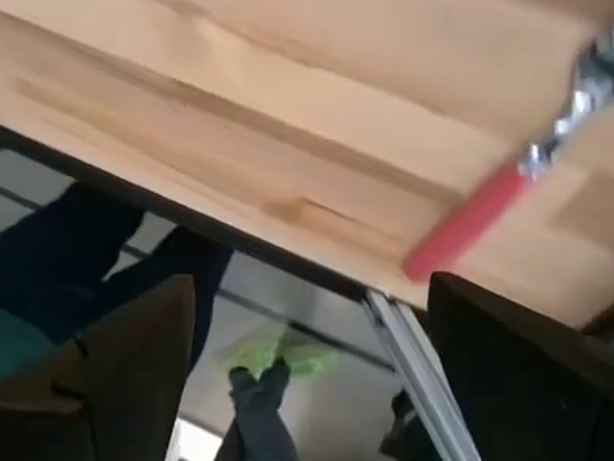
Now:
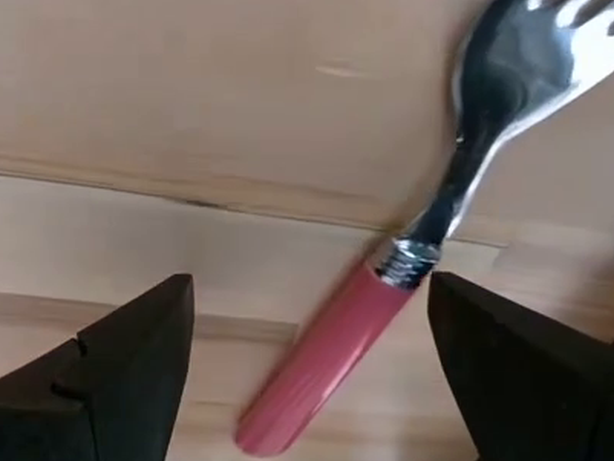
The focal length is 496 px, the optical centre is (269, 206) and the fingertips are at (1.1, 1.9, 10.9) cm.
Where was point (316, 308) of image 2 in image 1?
[477, 185]
